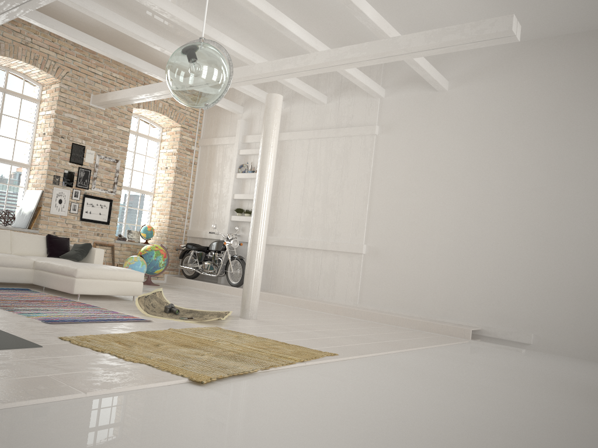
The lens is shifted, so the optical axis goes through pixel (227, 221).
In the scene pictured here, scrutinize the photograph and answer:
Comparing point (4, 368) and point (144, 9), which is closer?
point (4, 368)

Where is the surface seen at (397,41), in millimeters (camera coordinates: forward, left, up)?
(6214, -2031, 2153)

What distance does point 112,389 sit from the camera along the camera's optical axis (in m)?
2.89

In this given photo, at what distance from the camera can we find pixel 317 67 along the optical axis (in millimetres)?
7057

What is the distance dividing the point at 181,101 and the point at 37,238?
5.22 meters

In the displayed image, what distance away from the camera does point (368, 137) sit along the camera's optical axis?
32.2 feet

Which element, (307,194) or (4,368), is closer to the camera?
(4,368)

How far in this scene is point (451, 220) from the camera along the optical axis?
8.65 metres

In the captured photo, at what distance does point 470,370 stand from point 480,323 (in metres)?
3.40

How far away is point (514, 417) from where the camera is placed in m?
3.47

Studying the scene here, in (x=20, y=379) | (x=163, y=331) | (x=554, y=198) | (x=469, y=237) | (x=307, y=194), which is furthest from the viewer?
(x=307, y=194)

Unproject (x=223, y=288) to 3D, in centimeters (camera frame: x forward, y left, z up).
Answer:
(1096, 7, -141)

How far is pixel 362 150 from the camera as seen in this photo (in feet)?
32.4

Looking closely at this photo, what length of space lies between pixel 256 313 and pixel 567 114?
18.1 ft

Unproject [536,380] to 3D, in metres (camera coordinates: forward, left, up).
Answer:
(5.04, -2.99, -1.54)

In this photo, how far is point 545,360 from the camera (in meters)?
6.70

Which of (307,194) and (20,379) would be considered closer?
(20,379)

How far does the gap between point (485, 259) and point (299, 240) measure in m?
3.45

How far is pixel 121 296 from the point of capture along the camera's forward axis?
7.90 meters

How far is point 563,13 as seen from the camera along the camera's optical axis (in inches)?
289

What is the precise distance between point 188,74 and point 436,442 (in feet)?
9.31

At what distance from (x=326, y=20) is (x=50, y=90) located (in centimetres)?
536

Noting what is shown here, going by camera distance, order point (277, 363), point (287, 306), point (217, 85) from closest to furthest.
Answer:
point (217, 85) < point (277, 363) < point (287, 306)
